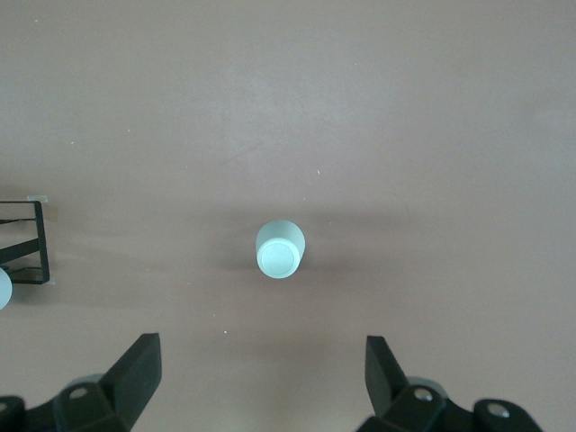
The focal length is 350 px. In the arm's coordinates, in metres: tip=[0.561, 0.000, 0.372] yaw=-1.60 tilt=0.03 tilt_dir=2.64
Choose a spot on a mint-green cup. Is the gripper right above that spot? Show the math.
Mint-green cup: pixel (281, 243)
Where the gripper would land: (284, 221)
Offset right in the picture ≈ -0.003 m
Offset up in the picture ≈ -0.017 m
Picture right, in the arm's axes = (cos(yaw), sin(yaw)) = (cos(-1.60), sin(-1.60)) = (-0.029, -1.000)
Picture up, in the arm's axes = (-sin(yaw), cos(yaw)) = (1.000, -0.029)
Move = offset right × picture right + offset up × picture up = -0.003 × (-0.029, -1.000) + (-0.017) × (1.000, -0.029) = (-0.017, 0.003) m
New position = tip + move = (0.561, 0.000) + (-0.017, 0.003) = (0.544, 0.003) m
Length of the move = √((-0.017)² + 0.003²) = 0.017 m
Lined up (within 0.02 m)? 0.017 < 0.02, so yes
